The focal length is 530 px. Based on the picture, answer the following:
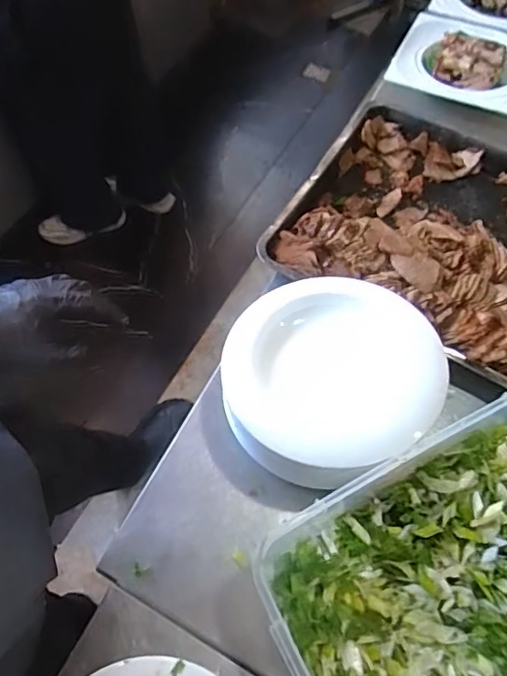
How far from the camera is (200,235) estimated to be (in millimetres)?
1902

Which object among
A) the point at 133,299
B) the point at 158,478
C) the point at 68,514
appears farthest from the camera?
the point at 133,299

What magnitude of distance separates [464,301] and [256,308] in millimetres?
283

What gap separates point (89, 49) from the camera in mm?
1414

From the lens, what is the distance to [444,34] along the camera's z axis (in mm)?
1052

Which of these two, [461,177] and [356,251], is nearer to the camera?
[356,251]

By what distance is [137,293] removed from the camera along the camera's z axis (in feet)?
5.614

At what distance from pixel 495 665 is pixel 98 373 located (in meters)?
1.286

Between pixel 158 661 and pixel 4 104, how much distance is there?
1507mm

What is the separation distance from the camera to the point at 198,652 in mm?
548

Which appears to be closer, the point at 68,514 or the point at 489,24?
the point at 489,24

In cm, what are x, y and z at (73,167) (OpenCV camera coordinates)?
(-61.3, -57.9, 176.2)

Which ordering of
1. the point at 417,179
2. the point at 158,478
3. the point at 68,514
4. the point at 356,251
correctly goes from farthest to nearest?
the point at 68,514 → the point at 417,179 → the point at 356,251 → the point at 158,478

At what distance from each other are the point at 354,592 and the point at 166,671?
0.200 meters

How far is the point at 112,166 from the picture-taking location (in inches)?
72.73

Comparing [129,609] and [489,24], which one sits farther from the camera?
[489,24]

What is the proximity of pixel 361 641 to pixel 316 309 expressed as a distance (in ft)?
1.169

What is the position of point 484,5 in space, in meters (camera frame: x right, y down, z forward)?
(0.479, -0.693, 1.115)

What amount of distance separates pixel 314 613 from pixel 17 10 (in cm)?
142.2

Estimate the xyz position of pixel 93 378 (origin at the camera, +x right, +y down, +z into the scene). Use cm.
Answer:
(-48.5, 12.2, 157.9)

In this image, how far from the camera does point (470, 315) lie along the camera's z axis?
699mm

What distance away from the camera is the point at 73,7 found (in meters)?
1.269

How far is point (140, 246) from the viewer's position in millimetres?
1749
